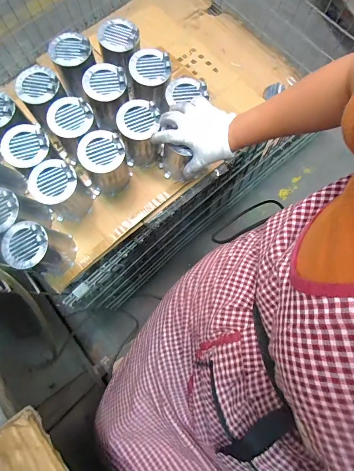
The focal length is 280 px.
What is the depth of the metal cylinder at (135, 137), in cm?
60.9
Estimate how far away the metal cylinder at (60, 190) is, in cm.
57.0
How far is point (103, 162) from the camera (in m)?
0.549
